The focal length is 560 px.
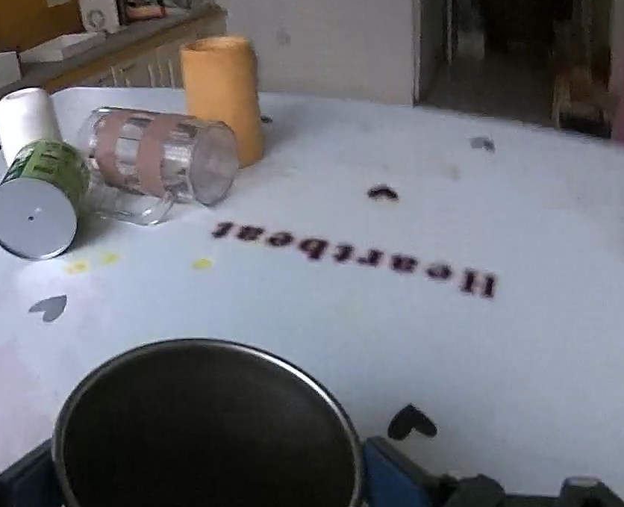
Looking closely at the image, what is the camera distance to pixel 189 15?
2596 millimetres

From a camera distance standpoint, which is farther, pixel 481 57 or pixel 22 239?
pixel 481 57

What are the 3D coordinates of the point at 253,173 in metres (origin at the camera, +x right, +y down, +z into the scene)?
(-0.052, -0.073, 0.505)

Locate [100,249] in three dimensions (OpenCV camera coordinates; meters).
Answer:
(-0.161, -0.005, 0.404)

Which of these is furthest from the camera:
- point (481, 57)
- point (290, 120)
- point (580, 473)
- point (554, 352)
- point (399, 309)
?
point (481, 57)

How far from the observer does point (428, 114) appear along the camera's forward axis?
63.1cm

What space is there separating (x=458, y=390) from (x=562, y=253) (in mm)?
173

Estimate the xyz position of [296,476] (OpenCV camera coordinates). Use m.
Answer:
(-0.003, 0.063, 0.149)

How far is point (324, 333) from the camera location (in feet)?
1.060

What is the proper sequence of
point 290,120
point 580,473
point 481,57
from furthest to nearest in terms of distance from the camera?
point 481,57 → point 290,120 → point 580,473

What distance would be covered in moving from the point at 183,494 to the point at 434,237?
11.77 inches

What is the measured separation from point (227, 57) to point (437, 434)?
351mm

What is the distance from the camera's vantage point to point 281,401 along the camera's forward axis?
0.155 m

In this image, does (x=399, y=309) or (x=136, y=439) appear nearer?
(x=136, y=439)

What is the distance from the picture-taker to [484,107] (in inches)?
110.35

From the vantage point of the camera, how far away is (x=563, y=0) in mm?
3652

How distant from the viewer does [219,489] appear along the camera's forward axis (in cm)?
15.8

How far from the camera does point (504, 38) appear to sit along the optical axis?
399.1 centimetres

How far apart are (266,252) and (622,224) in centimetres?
30.7

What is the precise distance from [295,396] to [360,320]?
182 mm

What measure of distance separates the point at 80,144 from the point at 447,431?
0.373 m

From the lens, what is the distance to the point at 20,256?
15.34 inches
